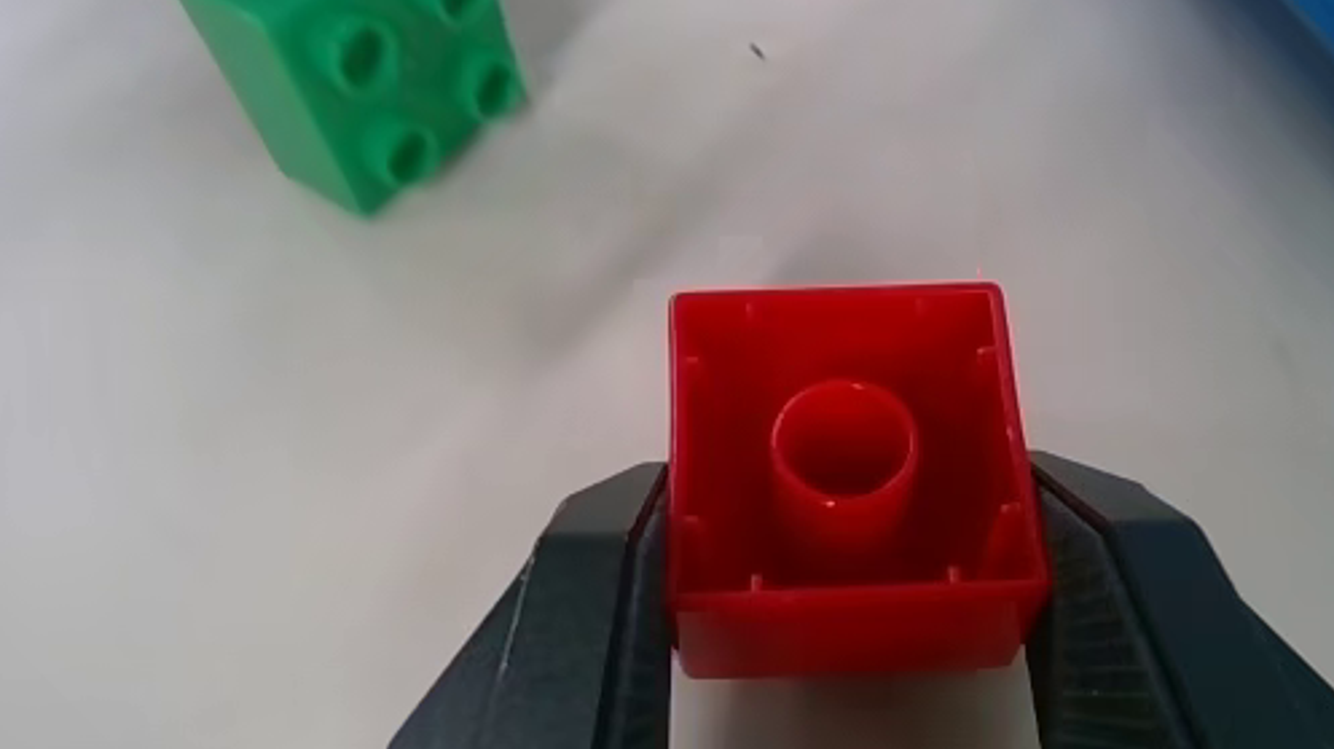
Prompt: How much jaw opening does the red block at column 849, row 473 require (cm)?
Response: 2.9

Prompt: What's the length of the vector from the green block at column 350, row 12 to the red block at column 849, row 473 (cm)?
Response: 8.7

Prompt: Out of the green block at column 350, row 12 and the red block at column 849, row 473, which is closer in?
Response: red block

